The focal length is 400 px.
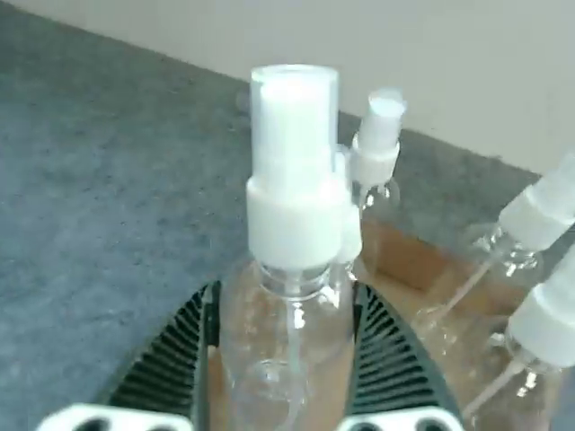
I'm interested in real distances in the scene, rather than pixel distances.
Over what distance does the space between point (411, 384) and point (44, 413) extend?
0.684 ft

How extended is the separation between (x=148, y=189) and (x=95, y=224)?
48 mm

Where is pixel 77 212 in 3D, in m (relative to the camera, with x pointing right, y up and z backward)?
(-0.161, 0.003, -0.299)

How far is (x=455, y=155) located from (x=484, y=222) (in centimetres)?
7.9

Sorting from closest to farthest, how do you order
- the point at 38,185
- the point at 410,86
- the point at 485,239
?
the point at 485,239 → the point at 38,185 → the point at 410,86

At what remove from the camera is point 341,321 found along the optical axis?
0.108 metres

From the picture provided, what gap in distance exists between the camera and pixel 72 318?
24.4cm

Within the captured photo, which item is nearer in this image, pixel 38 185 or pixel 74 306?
pixel 74 306

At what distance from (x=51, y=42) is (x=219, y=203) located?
1.064ft

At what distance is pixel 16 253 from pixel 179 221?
0.106 meters

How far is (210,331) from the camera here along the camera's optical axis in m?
0.103

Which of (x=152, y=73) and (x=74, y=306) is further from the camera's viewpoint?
(x=152, y=73)

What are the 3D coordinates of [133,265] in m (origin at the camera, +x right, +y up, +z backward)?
(-0.110, -0.033, -0.272)

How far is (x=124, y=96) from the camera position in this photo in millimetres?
401

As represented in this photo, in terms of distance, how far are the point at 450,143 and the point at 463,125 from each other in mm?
22

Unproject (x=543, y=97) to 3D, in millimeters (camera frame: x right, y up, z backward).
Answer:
(194, 94, -321)

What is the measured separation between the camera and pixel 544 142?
344 millimetres

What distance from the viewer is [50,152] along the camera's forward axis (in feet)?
1.114

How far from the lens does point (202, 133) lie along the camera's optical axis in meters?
0.370

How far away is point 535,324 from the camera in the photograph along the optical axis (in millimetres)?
133

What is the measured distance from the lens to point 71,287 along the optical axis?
257 millimetres

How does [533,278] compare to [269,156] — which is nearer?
[269,156]

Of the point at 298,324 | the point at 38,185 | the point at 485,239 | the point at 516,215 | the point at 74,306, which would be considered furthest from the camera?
the point at 38,185
